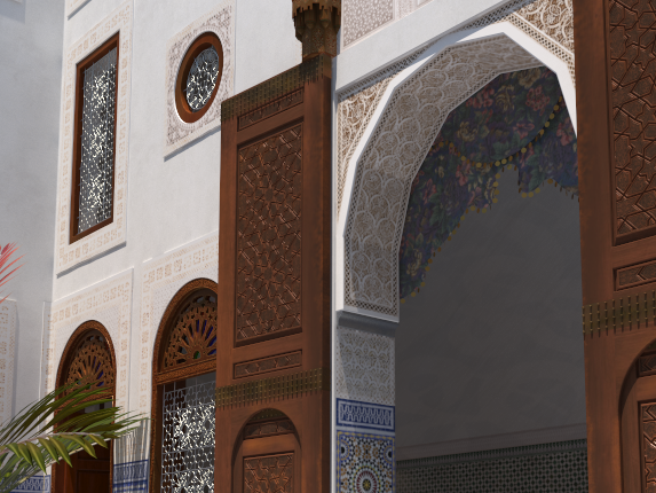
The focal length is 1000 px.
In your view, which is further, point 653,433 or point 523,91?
point 523,91

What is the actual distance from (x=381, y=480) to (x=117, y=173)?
7.40 ft

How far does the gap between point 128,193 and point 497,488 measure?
2.64 m

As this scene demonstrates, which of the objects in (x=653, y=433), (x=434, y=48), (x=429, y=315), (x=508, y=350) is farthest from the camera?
(x=429, y=315)

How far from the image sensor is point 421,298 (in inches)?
258

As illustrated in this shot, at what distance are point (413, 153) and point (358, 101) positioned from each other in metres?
0.26

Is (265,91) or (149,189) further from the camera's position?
(149,189)

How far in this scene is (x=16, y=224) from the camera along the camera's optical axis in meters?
5.32

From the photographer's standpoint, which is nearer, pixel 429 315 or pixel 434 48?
pixel 434 48

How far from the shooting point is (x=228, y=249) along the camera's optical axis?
12.8 ft

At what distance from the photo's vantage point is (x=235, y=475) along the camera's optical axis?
11.8 ft

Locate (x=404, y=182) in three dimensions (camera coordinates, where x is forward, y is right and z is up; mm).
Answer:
(3690, 278, 224)

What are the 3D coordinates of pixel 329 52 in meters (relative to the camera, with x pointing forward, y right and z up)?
(3.75, 0.01, 0.68)

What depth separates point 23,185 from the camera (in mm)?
5402

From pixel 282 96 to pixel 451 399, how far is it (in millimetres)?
2875

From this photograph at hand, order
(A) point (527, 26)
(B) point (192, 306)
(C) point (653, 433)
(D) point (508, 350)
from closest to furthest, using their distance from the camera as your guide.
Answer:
(C) point (653, 433)
(A) point (527, 26)
(B) point (192, 306)
(D) point (508, 350)

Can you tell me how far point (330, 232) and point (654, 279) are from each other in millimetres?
1380

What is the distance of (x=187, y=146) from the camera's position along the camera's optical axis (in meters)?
4.52

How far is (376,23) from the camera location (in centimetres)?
363

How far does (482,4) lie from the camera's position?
320 cm

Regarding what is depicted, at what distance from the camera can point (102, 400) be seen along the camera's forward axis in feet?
10.3

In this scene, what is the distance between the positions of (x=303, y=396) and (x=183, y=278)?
111cm

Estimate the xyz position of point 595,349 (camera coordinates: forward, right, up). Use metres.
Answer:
(2.51, 0.68, -0.26)
